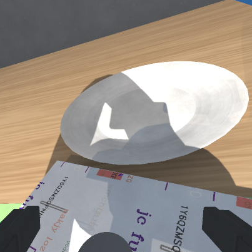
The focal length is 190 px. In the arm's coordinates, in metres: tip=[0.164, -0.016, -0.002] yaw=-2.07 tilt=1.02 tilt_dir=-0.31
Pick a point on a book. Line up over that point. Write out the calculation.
Book: pixel (139, 219)
Spot straight below the gripper: (134, 245)
Error right in the image ~ 0.007 m
Error up in the image ~ 0.017 m
Image right, in the arm's axes = (cos(yaw), sin(yaw)) = (cos(-2.07), sin(-2.07)) = (-0.479, -0.878)
Image up, in the arm's axes = (-sin(yaw), cos(yaw)) = (0.878, -0.479)
Move = error right * image right + error up * image up = 0.007 * (-0.479, -0.878) + 0.017 * (0.878, -0.479) = (0.012, -0.014) m
Target = tip + move = (0.164, -0.016) + (0.012, -0.014) = (0.176, -0.030) m
Distance to move = sqrt(0.012**2 + (-0.014)**2) = 0.018 m
Lined up to begin with (within 0.02 m)? 0.018 < 0.02, so yes
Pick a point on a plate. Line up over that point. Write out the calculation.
Plate: pixel (154, 112)
Spot straight below the gripper: (134, 245)
Error right in the image ~ 0.045 m
Error up in the image ~ 0.169 m
Image right, in the arm's axes = (cos(yaw), sin(yaw)) = (cos(-2.07), sin(-2.07)) = (-0.479, -0.878)
Image up, in the arm's axes = (-sin(yaw), cos(yaw)) = (0.878, -0.479)
Move = error right * image right + error up * image up = 0.045 * (-0.479, -0.878) + 0.169 * (0.878, -0.479) = (0.127, -0.120) m
Target = tip + move = (0.164, -0.016) + (0.127, -0.120) = (0.291, -0.136) m
Distance to move = sqrt(0.127**2 + (-0.120)**2) = 0.175 m
Lined up to begin with (within 0.02 m)? 0.175 >= 0.02, so no
